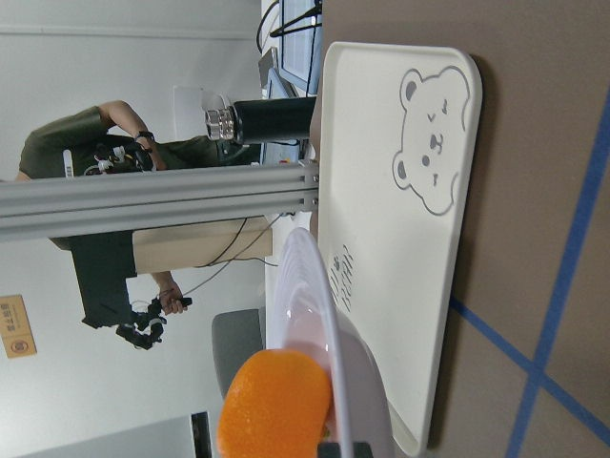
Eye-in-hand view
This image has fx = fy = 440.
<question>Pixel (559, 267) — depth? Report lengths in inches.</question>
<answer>Pixel (559, 267) sits about 10.3 inches away.</answer>
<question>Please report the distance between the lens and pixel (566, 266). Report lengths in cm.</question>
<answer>Somewhere near 25.8 centimetres.</answer>
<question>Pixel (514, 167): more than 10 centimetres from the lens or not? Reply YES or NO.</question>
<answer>YES</answer>
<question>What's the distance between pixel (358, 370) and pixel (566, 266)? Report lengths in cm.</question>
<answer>Best guess: 15.9 centimetres.</answer>
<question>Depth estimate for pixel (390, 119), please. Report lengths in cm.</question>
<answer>Roughly 41.9 centimetres from the viewpoint.</answer>
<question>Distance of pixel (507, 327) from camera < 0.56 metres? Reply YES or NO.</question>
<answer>YES</answer>
